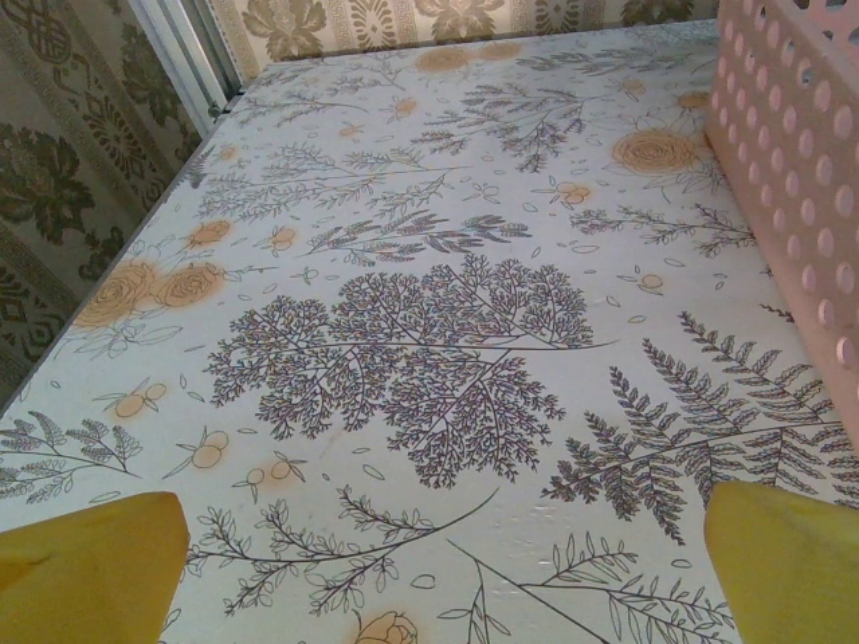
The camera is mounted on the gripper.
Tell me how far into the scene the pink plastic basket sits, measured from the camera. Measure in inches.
~6.9 in

